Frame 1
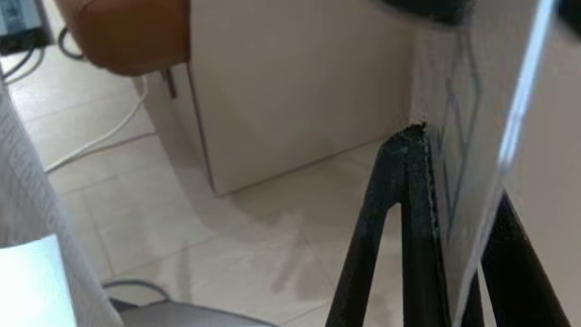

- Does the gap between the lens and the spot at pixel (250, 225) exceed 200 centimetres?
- No.
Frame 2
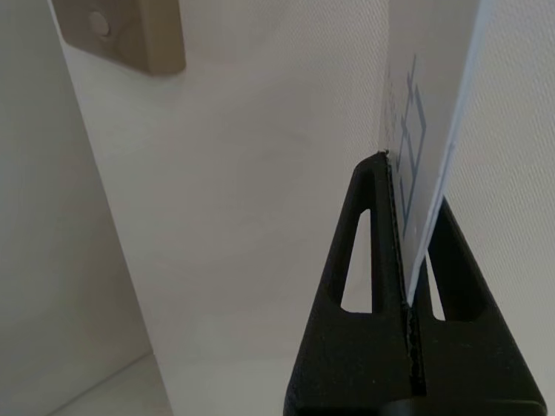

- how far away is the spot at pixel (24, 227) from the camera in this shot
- 79.7 centimetres.
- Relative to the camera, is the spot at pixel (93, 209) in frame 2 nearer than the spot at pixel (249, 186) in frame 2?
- No.
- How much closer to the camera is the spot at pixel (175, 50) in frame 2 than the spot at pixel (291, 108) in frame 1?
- 85.6 centimetres.
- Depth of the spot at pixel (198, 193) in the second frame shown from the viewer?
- 32.8 centimetres.
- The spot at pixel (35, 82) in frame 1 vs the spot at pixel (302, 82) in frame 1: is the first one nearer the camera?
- No.
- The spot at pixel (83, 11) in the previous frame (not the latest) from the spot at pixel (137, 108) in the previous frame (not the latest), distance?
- 45.2 centimetres.
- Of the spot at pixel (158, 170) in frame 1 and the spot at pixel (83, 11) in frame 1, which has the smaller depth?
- The spot at pixel (83, 11) in frame 1.
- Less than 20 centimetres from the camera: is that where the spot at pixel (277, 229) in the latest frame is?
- No.
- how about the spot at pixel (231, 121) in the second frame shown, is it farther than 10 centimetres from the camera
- Yes.
